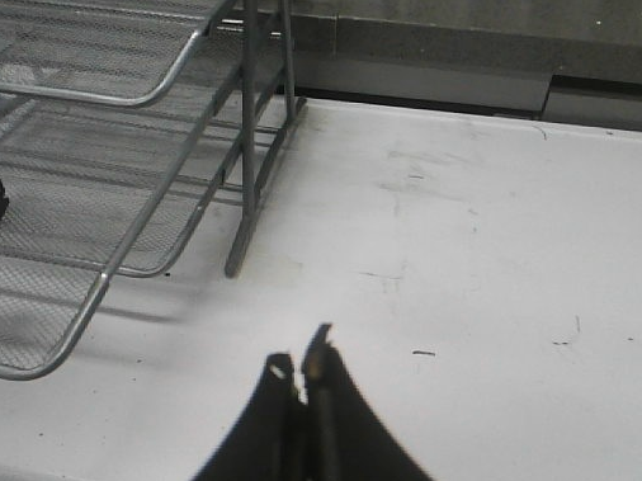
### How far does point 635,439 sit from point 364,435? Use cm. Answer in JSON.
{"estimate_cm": 36.8}

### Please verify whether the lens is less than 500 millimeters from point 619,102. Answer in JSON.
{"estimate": false}

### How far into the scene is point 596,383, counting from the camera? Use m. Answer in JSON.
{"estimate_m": 0.419}

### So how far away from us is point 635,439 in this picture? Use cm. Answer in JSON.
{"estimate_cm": 38.9}

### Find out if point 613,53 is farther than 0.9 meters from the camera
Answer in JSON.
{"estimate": false}

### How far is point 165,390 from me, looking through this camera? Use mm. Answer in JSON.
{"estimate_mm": 399}

